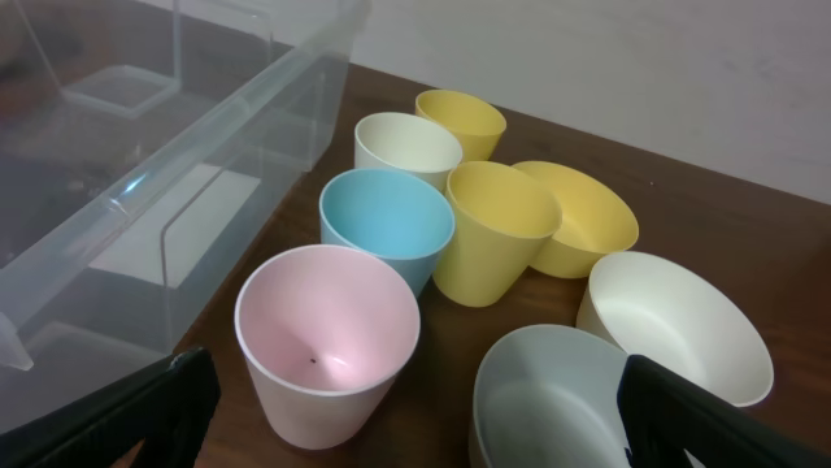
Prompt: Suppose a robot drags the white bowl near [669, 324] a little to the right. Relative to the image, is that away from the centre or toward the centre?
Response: away from the centre

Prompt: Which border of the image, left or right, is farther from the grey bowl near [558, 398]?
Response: left

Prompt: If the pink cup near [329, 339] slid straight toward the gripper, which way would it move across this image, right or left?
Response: right

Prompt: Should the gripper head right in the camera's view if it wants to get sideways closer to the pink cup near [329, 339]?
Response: no

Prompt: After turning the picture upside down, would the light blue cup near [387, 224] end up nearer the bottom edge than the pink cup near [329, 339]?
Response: yes

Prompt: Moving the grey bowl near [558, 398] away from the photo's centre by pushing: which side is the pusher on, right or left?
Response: left

